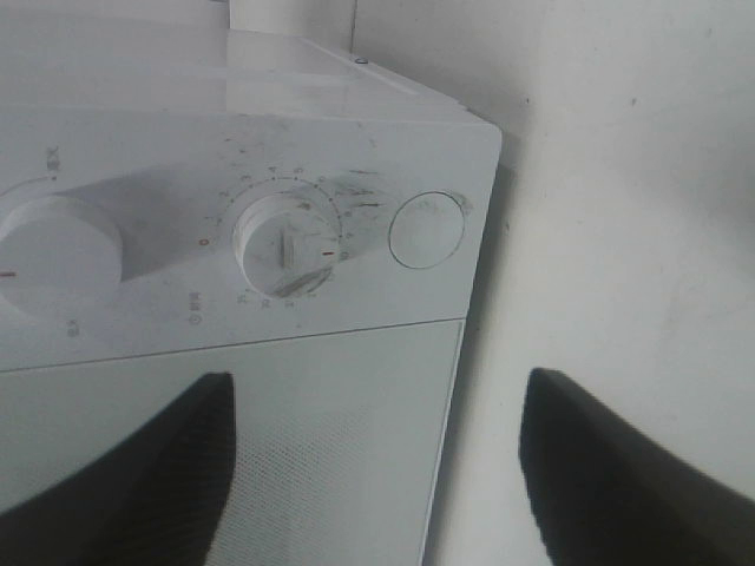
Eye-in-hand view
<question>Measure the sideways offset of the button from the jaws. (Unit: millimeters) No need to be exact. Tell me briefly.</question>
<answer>Close to 24 mm to the right.</answer>
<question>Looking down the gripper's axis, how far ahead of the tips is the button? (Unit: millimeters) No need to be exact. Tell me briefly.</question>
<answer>About 134 mm.</answer>
